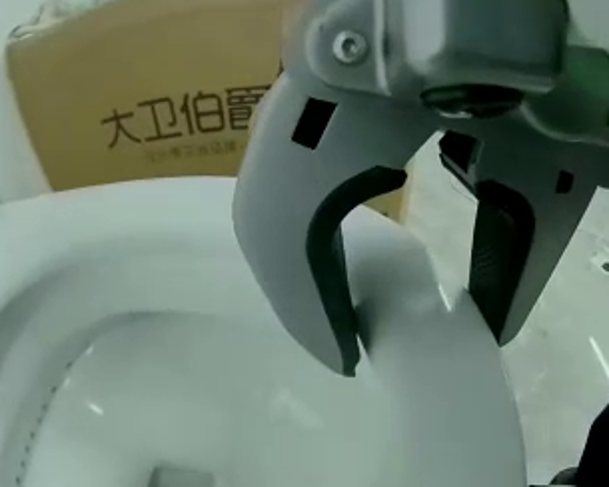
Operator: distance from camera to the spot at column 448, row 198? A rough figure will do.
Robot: 44 inches
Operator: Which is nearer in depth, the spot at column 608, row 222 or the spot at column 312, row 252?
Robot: the spot at column 312, row 252
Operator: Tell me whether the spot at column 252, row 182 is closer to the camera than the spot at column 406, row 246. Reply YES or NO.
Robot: YES
